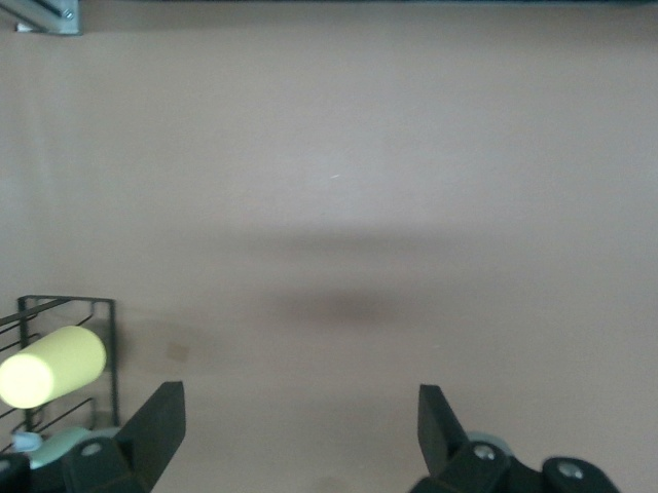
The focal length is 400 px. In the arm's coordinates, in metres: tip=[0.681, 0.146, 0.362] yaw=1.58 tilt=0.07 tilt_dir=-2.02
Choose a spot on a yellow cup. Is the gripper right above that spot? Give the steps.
Yellow cup: at (65, 359)
Where the gripper would land: (337, 269)
Error right in the image ≈ -0.291 m
Error up in the image ≈ -0.080 m
Image right, in the arm's axes = (cos(yaw), sin(yaw)) = (cos(1.58), sin(1.58)) = (-0.009, 1.000)
Image up, in the arm's axes = (-sin(yaw), cos(yaw)) = (-1.000, -0.009)
Move = error right * image right + error up * image up = -0.291 * (-0.009, 1.000) + (-0.080) * (-1.000, -0.009) = (0.083, -0.290) m
Goal = tip + move = (0.681, 0.146) + (0.083, -0.290) = (0.764, -0.144) m
Length of the move = sqrt(0.083^2 + (-0.290)^2) = 0.302 m
Lined up (within 0.02 m)? 0.302 >= 0.02, so no
